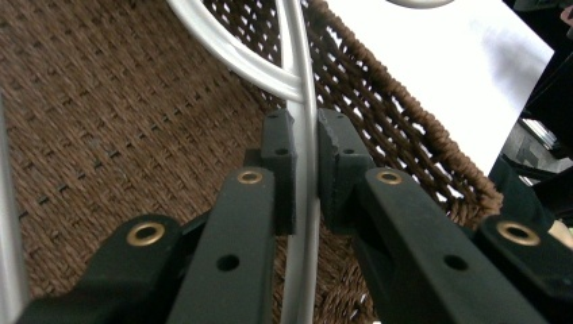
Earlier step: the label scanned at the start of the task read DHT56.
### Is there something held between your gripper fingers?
Yes, there is.

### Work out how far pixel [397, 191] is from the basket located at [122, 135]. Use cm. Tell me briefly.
Just about 20.7 centimetres.

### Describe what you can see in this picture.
My dark gripper fingers are closed around a pale, shiny tube or cable in front of a brown woven basket, with a white surface beyond it.

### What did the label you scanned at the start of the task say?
The label read DHT56.

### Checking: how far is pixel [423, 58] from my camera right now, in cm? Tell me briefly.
Approximately 38.0 centimetres.

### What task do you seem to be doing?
Moving a pale tube or cable at a basket

